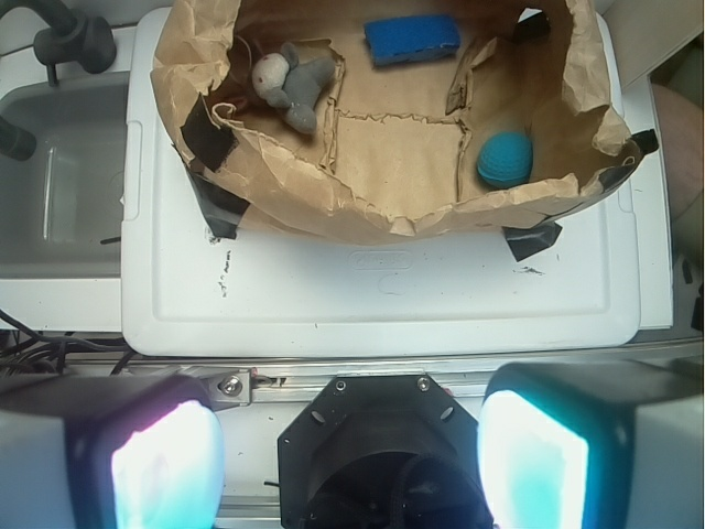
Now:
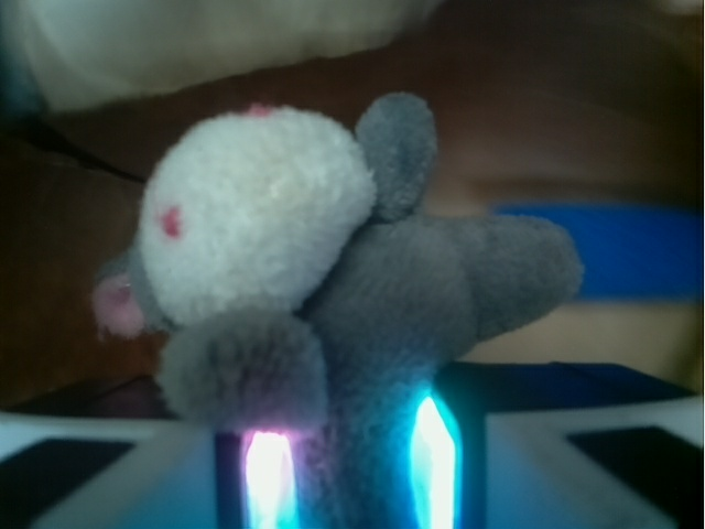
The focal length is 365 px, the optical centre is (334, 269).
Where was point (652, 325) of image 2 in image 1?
[433, 66]
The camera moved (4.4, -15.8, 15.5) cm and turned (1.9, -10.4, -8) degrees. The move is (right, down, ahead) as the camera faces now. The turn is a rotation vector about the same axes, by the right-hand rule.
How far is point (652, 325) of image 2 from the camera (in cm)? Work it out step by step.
In image 1: (433, 66)
Lens distortion: too large to triangulate
Depth by eye ≈ 11.5 cm
